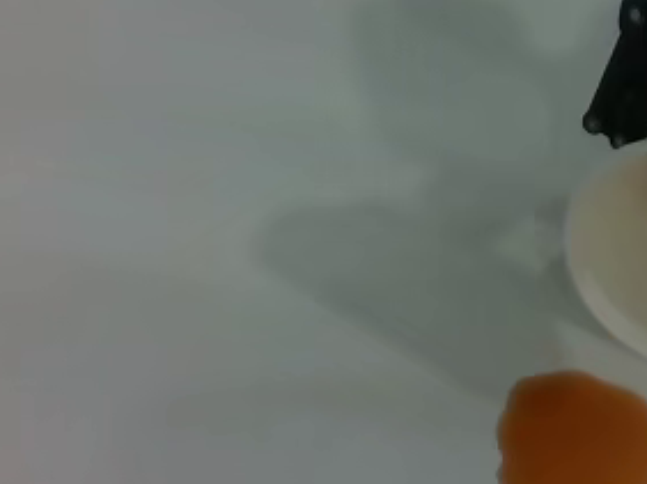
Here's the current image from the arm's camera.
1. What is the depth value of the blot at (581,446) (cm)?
37.9 cm
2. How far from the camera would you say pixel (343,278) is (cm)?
42.5 cm
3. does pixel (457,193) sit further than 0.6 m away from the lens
No
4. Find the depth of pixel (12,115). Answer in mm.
476 mm
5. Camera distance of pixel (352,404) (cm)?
38.9 cm
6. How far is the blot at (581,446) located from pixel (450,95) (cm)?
15.8 cm
